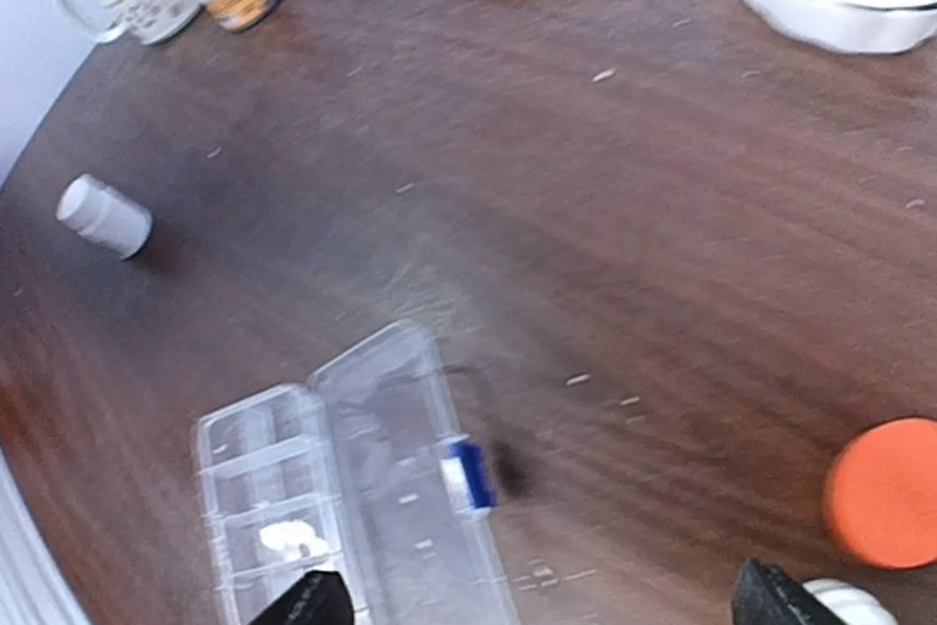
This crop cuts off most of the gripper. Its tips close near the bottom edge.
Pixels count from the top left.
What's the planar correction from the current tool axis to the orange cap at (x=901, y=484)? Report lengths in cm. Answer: It's 12.2 centimeters to the right and 3.9 centimeters down.
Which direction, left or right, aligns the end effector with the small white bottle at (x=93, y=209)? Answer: My answer: left.
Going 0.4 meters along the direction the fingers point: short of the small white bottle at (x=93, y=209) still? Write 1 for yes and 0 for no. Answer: 0
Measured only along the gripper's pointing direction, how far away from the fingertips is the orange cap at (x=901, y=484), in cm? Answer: About 6.2 centimeters along the axis.
